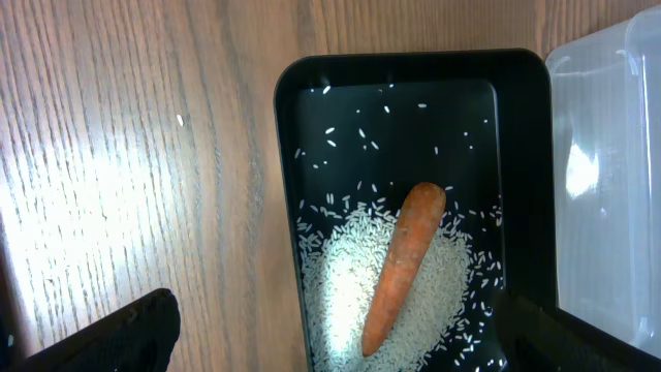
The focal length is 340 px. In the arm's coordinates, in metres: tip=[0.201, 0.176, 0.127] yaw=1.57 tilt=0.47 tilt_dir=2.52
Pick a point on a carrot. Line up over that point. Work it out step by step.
Carrot: at (423, 208)
Going straight down, the gripper lands at: (273, 219)
Error right in the image ≈ 0.095 m
Error up in the image ≈ 0.010 m
Image right, in the arm's axes = (cos(yaw), sin(yaw)) = (cos(1.57), sin(1.57)) = (0.001, 1.000)
Image up, in the arm's axes = (-sin(yaw), cos(yaw)) = (-1.000, 0.001)
Move = error right × image right + error up × image up = 0.095 × (0.001, 1.000) + 0.010 × (-1.000, 0.001) = (-0.010, 0.095) m
New position = tip + move = (0.201, 0.176) + (-0.010, 0.095) = (0.191, 0.271) m
Length of the move = √((-0.010)² + 0.095²) = 0.096 m
Lined up before the move (within 0.02 m)? 0.096 ≥ 0.02, so no
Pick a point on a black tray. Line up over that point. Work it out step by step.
Black tray: at (482, 89)
Going straight down, the gripper lands at: (273, 219)
Error right in the image ≈ 0.158 m
Error up in the image ≈ 0.096 m
Image right, in the arm's axes = (cos(yaw), sin(yaw)) = (cos(1.57), sin(1.57)) = (0.001, 1.000)
Image up, in the arm's axes = (-sin(yaw), cos(yaw)) = (-1.000, 0.001)
Move = error right × image right + error up × image up = 0.158 × (0.001, 1.000) + 0.096 × (-1.000, 0.001) = (-0.096, 0.158) m
New position = tip + move = (0.201, 0.176) + (-0.096, 0.158) = (0.105, 0.334) m
Length of the move = √((-0.096)² + 0.158²) = 0.185 m
Lined up before the move (within 0.02 m)? 0.185 ≥ 0.02, so no
